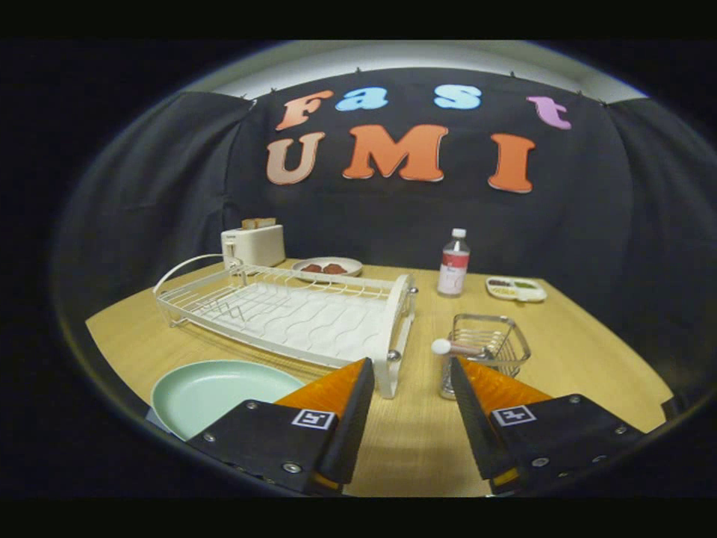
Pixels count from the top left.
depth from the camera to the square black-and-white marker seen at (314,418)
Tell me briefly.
I'd say 7.5 centimetres.

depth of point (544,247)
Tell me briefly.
I'd say 66.1 centimetres.

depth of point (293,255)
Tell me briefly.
I'd say 96.5 centimetres.

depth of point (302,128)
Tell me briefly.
I'd say 79.1 centimetres.

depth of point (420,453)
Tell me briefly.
I'd say 16.4 centimetres.

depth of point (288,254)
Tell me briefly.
I'd say 97.3 centimetres.

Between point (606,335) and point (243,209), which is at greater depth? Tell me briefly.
Looks like point (243,209).

